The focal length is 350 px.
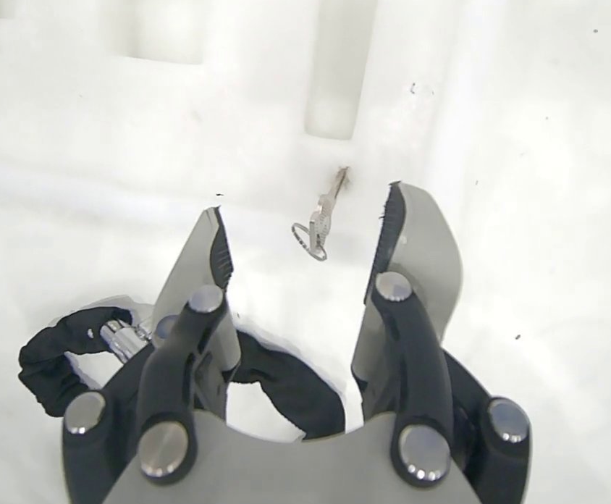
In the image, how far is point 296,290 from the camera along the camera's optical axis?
0.228 meters

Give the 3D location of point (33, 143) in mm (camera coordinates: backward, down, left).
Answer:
(-177, -58, 147)

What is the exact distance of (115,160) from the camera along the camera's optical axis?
0.172 m

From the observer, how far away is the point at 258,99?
0.155 metres

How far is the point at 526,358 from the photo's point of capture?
0.735 feet

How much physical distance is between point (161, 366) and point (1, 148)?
192 mm

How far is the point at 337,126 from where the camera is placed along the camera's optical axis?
15.5 centimetres

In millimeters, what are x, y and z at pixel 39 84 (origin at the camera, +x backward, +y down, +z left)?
(-166, -86, 139)

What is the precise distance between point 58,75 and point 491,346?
0.961 feet

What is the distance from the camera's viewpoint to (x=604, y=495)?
0.861ft

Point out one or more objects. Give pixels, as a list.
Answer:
- small silver ringed key (321, 224)

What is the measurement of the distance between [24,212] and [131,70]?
5.78 inches

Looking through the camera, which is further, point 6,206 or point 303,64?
point 6,206

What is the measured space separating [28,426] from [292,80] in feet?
1.255

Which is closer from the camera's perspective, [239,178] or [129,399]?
[129,399]

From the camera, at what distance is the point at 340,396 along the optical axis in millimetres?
255

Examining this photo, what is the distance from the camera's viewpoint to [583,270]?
0.196 metres
